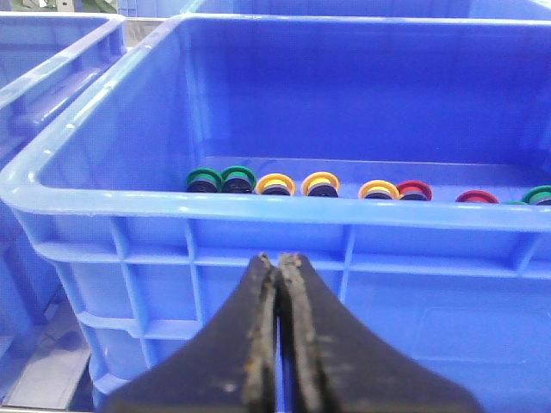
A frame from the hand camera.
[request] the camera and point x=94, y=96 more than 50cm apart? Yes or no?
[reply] no
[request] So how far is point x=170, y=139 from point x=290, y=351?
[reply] 31.5cm
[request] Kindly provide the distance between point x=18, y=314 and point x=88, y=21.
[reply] 28.2cm
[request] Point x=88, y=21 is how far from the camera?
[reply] 41.5cm
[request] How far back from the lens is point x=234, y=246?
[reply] 18.5cm
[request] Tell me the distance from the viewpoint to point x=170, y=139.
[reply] 37.9cm
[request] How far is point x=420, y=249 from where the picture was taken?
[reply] 18.0cm
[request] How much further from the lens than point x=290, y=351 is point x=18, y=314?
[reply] 18.3cm
